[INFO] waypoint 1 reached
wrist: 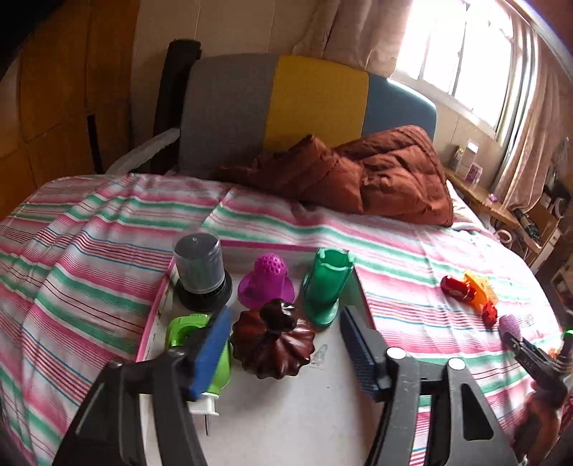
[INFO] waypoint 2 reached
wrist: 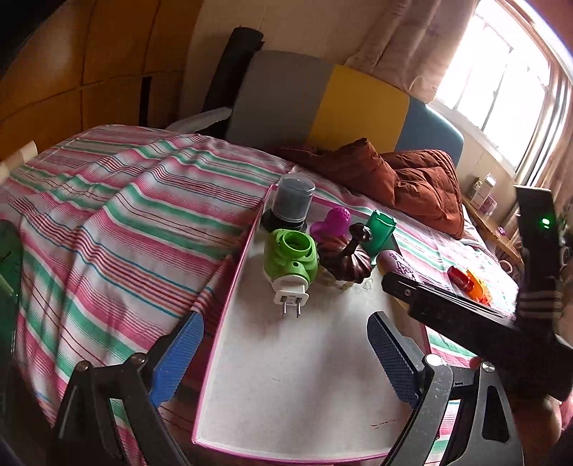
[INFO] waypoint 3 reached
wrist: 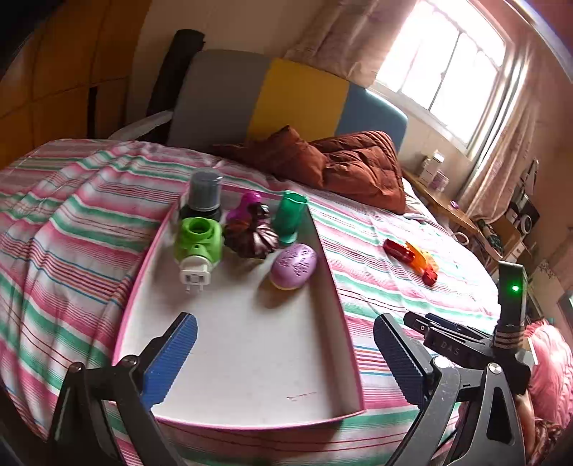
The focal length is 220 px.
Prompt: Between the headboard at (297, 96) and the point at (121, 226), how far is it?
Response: Around 90.5 cm.

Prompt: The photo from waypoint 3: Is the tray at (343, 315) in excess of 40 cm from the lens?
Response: No.

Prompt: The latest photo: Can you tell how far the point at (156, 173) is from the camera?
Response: Around 34.1 cm.

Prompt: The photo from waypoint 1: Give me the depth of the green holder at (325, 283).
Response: Around 19.4 cm.

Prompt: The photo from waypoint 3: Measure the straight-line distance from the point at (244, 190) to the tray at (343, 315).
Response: Around 22.6 cm.

